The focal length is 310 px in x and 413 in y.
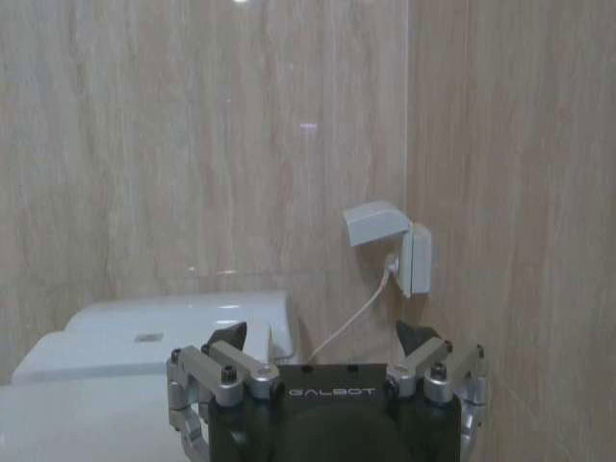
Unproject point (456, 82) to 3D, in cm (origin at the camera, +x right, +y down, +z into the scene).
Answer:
(22.6, -17.7, 47.8)

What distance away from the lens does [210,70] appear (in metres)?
0.665

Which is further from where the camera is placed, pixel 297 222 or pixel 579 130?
pixel 297 222

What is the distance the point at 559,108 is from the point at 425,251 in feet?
1.009

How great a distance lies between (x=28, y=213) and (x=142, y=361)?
1.646 ft

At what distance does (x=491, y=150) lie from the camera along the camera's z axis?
15.47 inches

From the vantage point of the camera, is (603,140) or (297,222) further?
(297,222)

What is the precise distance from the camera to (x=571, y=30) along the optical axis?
0.905 feet

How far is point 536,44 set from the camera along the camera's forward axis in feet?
1.035

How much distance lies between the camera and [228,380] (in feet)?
0.425

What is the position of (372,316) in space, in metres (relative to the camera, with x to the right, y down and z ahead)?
(0.149, 0.144, 0.740)

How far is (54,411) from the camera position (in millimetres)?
393

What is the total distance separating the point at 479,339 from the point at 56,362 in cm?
61.1

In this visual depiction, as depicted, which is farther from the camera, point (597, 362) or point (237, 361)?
point (597, 362)

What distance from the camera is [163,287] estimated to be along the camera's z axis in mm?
728

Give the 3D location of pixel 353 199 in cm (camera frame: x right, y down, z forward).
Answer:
(9.9, -6.1, 71.0)

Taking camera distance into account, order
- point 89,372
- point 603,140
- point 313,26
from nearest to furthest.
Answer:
point 603,140, point 89,372, point 313,26

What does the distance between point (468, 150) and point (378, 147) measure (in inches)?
10.57

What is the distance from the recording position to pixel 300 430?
0.373ft

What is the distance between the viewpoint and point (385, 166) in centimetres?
70.3

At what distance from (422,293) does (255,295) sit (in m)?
0.324

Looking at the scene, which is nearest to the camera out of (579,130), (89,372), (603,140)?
(603,140)

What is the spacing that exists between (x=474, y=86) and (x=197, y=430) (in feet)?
1.497
